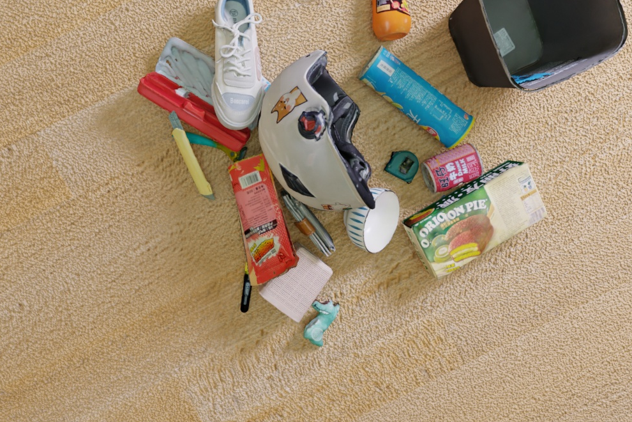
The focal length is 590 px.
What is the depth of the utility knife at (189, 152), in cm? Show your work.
Edge pixels: (169, 113), (209, 198)
True size across the line of sight ≈ 16.1 cm
Size in pixels = sqrt((209 - 169)^2 + (198 - 113)^2) = 94 px
Depth = focal length * true size / size in pixels = 590 * 16.1 / 94 = 101.1 cm
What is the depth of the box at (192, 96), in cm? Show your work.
Edge pixels: (145, 76), (248, 140)
True size across the line of sight ≈ 20.4 cm
Size in pixels = sqrt((248 - 145)^2 + (140 - 76)^2) = 121 px
Depth = focal length * true size / size in pixels = 590 * 20.4 / 121 = 99.5 cm
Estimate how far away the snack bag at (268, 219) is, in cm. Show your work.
Edge pixels: (240, 160), (278, 276)
True size across the line of sight ≈ 20.8 cm
Size in pixels = sqrt((278 - 240)^2 + (276 - 160)^2) = 122 px
Depth = focal length * true size / size in pixels = 590 * 20.8 / 122 = 100.6 cm
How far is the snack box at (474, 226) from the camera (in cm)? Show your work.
Edge pixels: (416, 253), (535, 184)
True size across the line of sight ≈ 24.9 cm
Size in pixels = sqrt((535 - 416)^2 + (253 - 184)^2) = 138 px
Depth = focal length * true size / size in pixels = 590 * 24.9 / 138 = 106.5 cm
